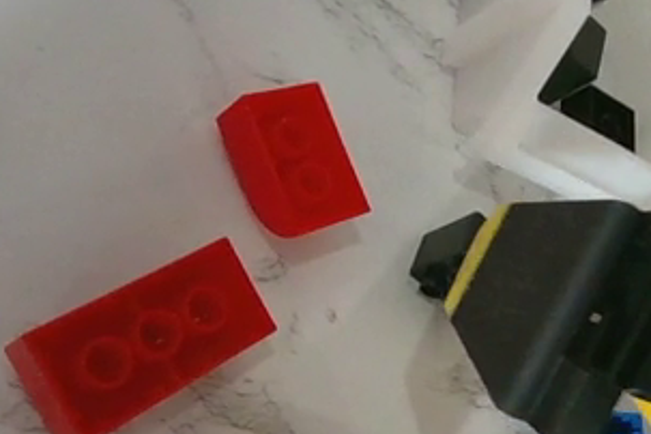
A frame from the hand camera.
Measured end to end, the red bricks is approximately 6.6 cm.
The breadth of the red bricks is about 3.1 cm.
